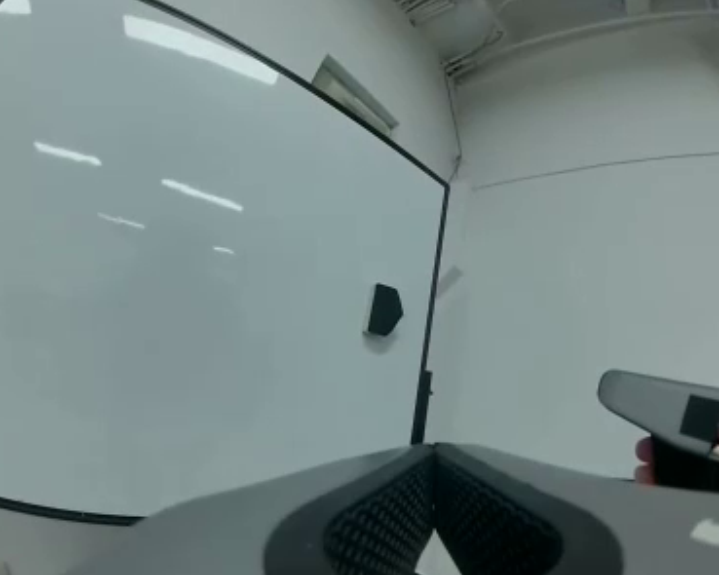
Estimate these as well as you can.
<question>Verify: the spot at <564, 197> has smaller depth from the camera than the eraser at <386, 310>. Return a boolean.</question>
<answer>False</answer>
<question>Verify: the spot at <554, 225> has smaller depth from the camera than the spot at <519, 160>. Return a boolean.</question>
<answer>True</answer>
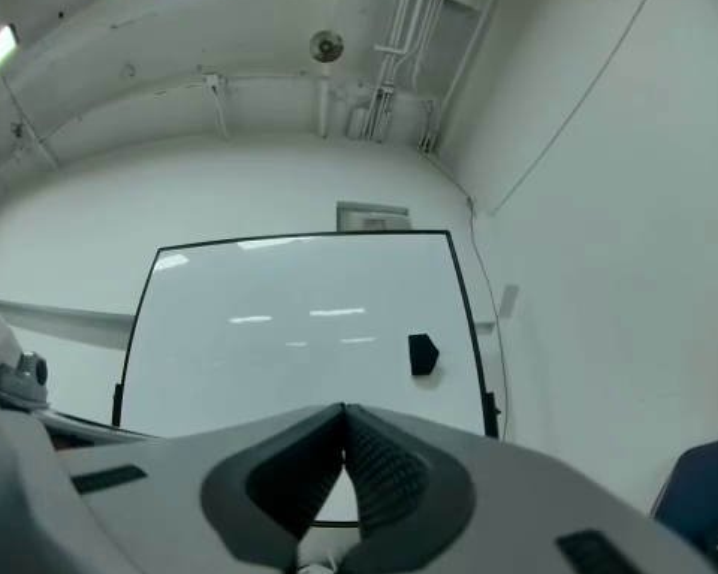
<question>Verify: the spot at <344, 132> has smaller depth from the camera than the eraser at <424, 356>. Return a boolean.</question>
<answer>False</answer>
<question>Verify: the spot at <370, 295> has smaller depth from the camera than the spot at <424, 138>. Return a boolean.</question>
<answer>True</answer>
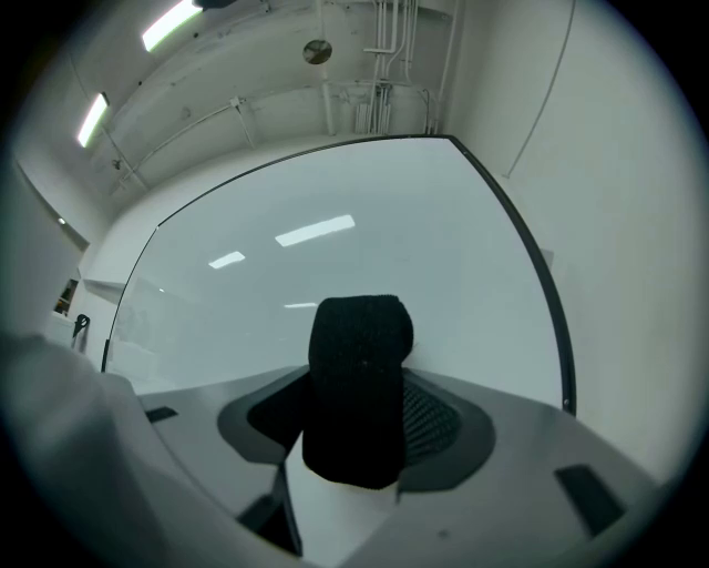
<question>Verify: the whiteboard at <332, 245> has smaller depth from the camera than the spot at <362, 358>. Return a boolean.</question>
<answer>False</answer>
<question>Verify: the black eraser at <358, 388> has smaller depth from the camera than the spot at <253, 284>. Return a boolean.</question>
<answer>True</answer>
